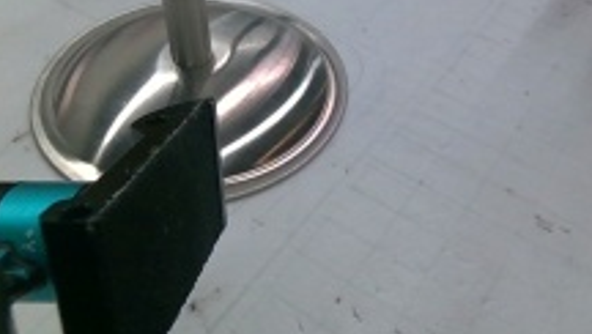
Next, the distance between point [220, 255] and point [187, 88].
A) 6.1 cm B) 8.9 cm C) 13.1 cm D) 19.1 cm
=> B
Next, the distance between point [412, 154] and point [475, 31].
A) 10.9 cm B) 5.1 cm
=> A
Next, the distance between point [461, 318] and point [39, 124].
A) 12.3 cm B) 32.9 cm C) 7.5 cm D) 20.1 cm
=> D
Could you estimate how far point [412, 154] is from the camera?
A) 132.8 cm B) 78.7 cm C) 27.6 cm D) 46.6 cm
=> C
Tell me the distance from the viewpoint to point [475, 31].
A) 8.6 cm B) 66.9 cm C) 33.7 cm D) 17.0 cm
=> C
between point [220, 255] and point [187, 88] which is further from camera
A) point [220, 255] B) point [187, 88]
=> B
Quick one: depth of point [39, 124]?
A) 12.5 cm B) 42.8 cm C) 18.9 cm D) 28.4 cm
=> D
Work out how far point [357, 209] is from the camera's viewpoint.
A) 17.8 cm B) 37.2 cm C) 25.7 cm
=> C
